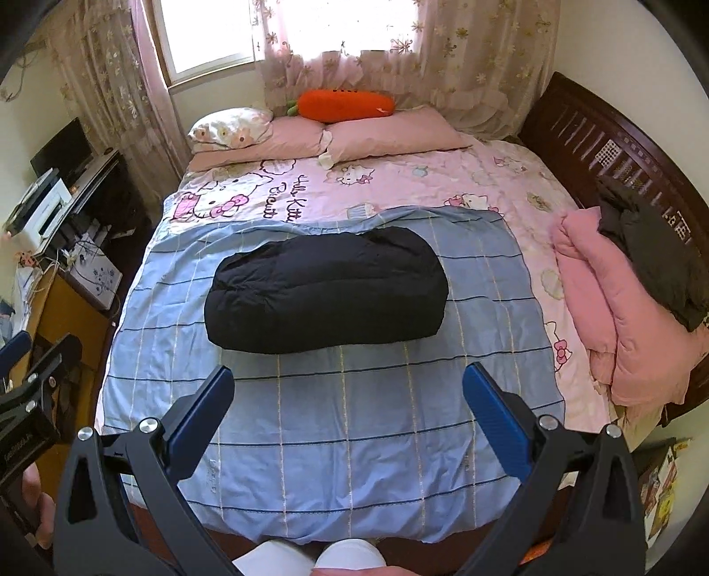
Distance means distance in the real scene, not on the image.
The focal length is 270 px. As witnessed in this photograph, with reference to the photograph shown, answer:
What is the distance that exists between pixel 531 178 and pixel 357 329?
1124 millimetres

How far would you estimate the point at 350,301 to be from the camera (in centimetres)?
55.9

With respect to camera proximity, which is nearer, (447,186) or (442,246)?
(442,246)

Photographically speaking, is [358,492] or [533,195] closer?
[358,492]

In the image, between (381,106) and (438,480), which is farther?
(381,106)

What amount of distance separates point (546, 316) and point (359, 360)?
1.815ft

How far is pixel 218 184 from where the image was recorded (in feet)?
3.308

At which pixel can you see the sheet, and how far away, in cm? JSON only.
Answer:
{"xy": [354, 443], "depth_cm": 51.2}

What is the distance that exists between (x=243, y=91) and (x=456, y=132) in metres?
1.124

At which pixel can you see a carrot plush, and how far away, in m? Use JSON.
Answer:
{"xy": [346, 103], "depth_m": 1.089}

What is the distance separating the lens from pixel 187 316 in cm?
66.5

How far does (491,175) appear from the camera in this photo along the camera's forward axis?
992 millimetres

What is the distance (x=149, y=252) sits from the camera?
0.805 metres

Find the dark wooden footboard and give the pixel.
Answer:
(611,146)

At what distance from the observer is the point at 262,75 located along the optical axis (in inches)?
39.20

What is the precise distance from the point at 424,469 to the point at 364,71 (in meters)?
1.563

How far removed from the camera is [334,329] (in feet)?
1.874

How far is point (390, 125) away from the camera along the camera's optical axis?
1064 mm

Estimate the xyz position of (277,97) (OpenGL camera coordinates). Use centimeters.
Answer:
(-37.2, 97.6, -109.9)

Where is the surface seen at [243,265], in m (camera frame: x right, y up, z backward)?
(-0.265, 0.059, -0.641)
